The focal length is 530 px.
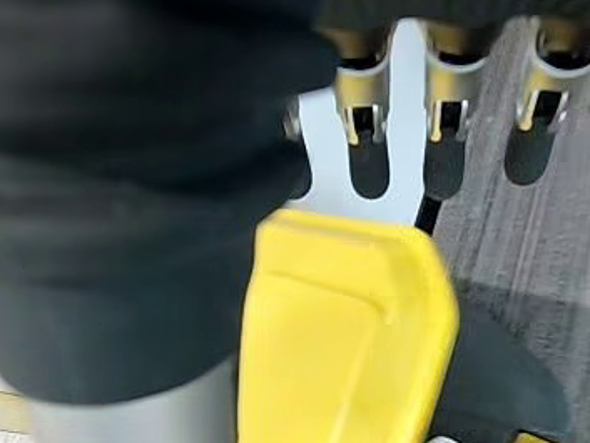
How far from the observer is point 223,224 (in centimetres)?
6.8

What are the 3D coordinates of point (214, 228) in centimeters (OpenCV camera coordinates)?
(-1.0, 0.1, 6.8)

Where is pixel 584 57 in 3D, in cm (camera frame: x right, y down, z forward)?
(6.0, -3.4, 10.9)

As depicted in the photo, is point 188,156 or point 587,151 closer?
point 188,156

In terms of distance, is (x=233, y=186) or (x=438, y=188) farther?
(x=438, y=188)

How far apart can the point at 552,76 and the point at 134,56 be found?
102 mm

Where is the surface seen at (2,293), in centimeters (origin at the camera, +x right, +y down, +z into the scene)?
(-3.4, 0.9, 6.4)

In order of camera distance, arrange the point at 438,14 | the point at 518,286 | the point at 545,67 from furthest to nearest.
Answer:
1. the point at 518,286
2. the point at 545,67
3. the point at 438,14

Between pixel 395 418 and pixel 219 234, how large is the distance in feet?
0.770

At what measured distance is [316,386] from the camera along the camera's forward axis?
12.09 inches

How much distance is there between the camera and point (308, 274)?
35.4 centimetres

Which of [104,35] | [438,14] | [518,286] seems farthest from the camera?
[518,286]

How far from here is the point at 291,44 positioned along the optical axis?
0.215 ft

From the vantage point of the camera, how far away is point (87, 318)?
66 millimetres

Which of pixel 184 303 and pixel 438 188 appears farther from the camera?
pixel 438 188

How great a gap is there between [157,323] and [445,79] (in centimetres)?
10.2

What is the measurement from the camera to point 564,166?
0.708 m

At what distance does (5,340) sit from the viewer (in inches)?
2.73

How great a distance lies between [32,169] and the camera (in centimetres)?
5.9

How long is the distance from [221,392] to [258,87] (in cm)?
4.7

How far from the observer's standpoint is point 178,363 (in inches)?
2.92

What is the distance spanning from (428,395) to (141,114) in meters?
0.252

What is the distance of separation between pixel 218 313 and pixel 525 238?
700mm
